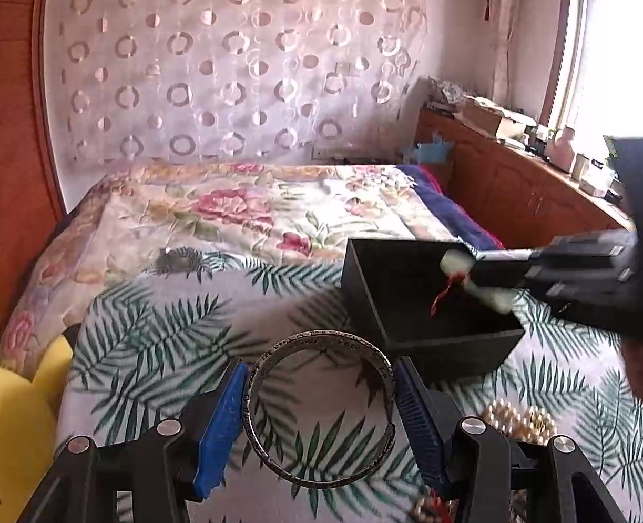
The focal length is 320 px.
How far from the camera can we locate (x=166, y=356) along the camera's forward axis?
239 millimetres

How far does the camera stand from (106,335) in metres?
0.243

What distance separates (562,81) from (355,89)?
54.06 inches

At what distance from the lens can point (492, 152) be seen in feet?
5.076

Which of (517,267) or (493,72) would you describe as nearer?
(517,267)

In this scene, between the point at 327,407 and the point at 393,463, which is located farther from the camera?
the point at 327,407

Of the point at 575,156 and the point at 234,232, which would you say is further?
the point at 575,156

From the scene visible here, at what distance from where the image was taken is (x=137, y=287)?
0.981 ft

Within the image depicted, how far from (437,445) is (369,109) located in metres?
2.209

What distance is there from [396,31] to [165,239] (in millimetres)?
1905

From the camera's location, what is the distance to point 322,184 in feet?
4.157

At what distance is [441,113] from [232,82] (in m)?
1.377

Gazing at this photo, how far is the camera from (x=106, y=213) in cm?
86.3

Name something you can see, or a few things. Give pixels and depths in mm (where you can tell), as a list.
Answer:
- floral quilt [259,209]: 1056 mm
- jade bangle [454,262]
- leaf-print cloth [154,346]: 245 mm
- cluttered wooden cabinet [522,178]: 1377 mm
- silver engraved bangle [323,409]

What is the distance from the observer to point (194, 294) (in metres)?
0.301

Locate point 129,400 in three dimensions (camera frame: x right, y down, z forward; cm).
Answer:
(-14.8, 10.4, 19.9)

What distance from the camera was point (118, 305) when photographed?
0.276 meters

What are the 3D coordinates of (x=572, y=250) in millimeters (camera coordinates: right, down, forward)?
(173, -11, 174)
